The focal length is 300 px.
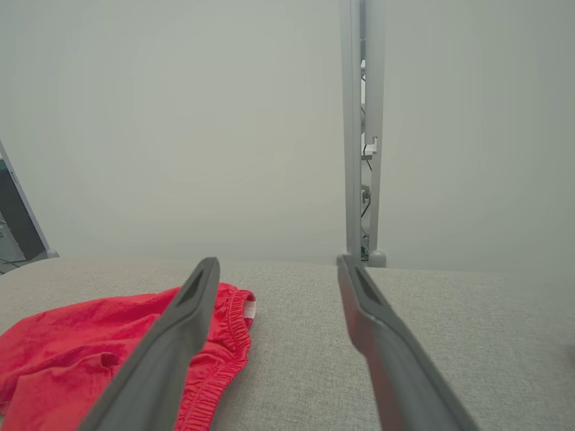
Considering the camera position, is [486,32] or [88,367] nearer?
[88,367]

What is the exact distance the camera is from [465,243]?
0.638 meters

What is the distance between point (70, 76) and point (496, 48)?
89.0cm

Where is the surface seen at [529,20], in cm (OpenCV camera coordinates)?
(38.4, -31.0, 48.7)

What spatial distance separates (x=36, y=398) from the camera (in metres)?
0.193

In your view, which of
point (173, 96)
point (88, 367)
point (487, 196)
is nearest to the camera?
point (88, 367)

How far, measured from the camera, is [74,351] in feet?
0.763

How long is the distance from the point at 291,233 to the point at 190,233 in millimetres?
280

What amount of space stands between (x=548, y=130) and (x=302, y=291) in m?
0.529

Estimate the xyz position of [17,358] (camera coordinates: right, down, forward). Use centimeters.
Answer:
(-24.8, 13.1, 24.3)

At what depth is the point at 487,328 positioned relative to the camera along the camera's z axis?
270 mm

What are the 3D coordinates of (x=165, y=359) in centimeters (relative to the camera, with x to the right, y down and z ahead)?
(-2.8, 3.3, 6.3)

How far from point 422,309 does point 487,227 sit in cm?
41.8

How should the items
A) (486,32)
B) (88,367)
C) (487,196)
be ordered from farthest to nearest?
(487,196), (486,32), (88,367)

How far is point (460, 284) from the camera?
35.1cm

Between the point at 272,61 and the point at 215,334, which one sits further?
the point at 272,61

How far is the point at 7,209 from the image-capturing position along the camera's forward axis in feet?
4.224

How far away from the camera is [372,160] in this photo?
630 mm

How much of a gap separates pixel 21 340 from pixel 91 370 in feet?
0.368

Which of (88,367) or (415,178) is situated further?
(415,178)

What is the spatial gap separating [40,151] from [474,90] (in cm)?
105.2

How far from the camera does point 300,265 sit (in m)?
0.453

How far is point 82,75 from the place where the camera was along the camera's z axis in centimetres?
69.2
